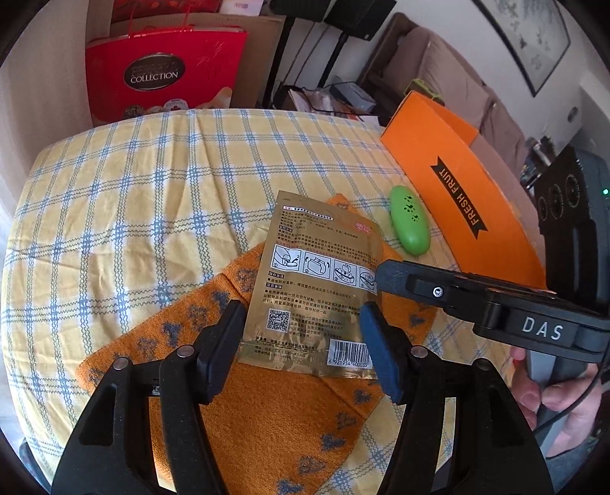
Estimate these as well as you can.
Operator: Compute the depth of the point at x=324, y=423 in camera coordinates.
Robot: 96 mm
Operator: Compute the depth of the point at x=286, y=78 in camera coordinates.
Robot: 765 mm
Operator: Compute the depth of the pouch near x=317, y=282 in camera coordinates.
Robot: 139 mm
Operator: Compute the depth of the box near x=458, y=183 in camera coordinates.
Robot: 207 mm
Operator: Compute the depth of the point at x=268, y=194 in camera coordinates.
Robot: 180 mm
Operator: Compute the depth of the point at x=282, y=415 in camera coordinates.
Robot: 94 mm
